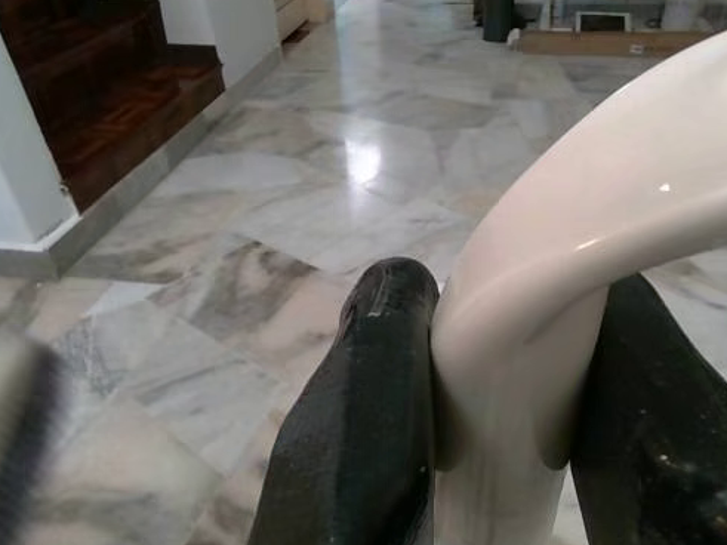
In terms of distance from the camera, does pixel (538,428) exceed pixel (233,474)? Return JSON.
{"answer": false}
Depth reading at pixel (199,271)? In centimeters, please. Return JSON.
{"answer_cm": 143.4}
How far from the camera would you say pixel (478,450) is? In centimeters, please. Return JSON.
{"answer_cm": 7.5}
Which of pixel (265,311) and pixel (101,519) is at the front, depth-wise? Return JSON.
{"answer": "pixel (101,519)"}
